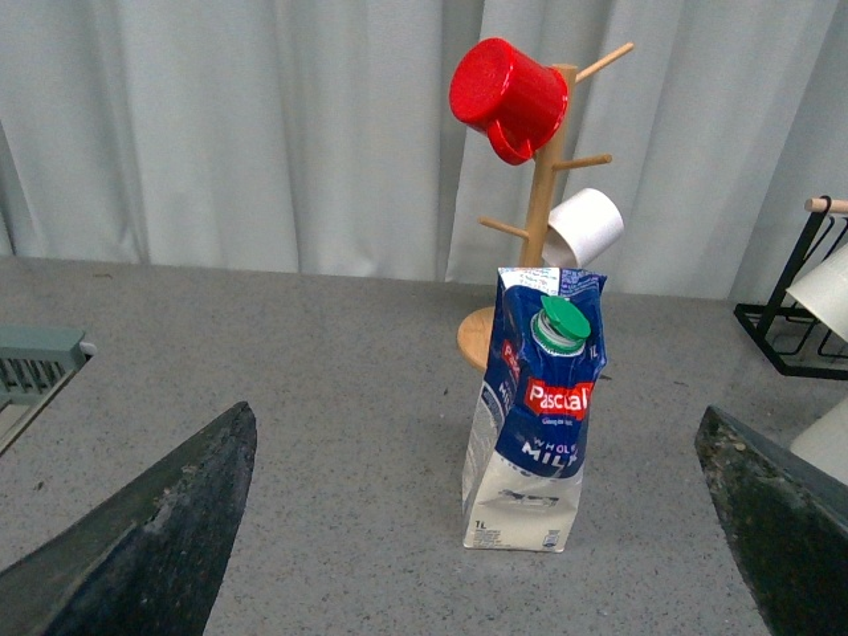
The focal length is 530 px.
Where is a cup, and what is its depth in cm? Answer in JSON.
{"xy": [510, 98], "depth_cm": 39.2}
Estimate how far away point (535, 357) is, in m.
0.29
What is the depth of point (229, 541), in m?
0.09
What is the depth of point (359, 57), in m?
0.57
